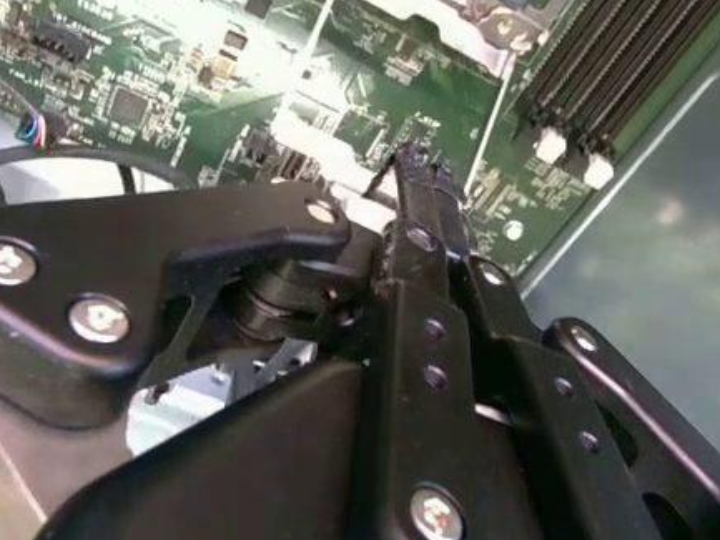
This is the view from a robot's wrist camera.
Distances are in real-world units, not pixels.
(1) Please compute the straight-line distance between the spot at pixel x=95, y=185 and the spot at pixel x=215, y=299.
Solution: 17.0 cm.
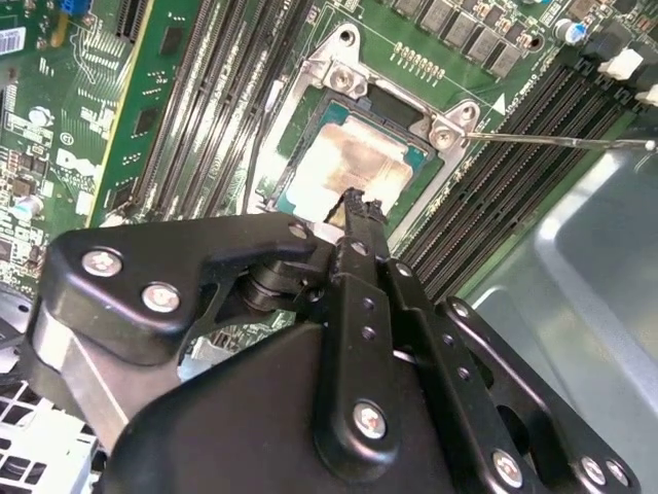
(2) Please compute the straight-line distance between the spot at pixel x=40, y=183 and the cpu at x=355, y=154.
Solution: 13.8 cm.
